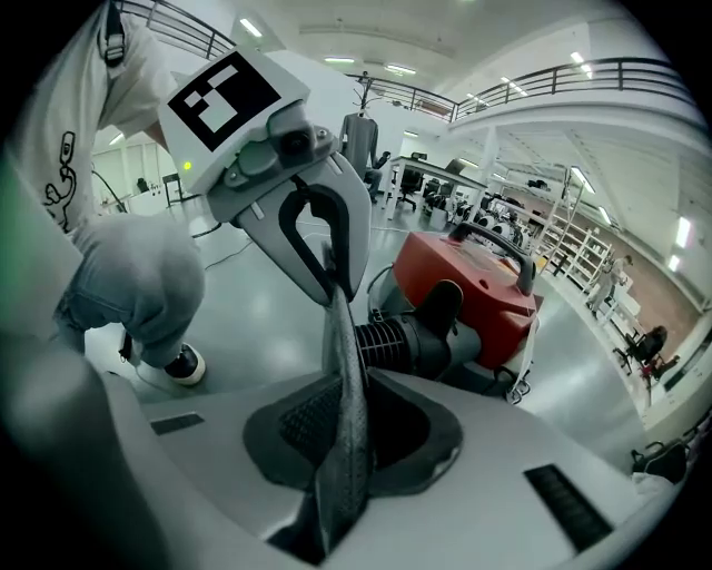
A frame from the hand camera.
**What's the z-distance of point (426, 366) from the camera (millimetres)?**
Point (426, 366) sits about 125 mm away.

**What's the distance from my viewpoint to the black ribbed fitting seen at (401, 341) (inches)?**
Its depth is about 5.0 in.

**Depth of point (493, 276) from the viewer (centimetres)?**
Somewhere near 15.8 cm.

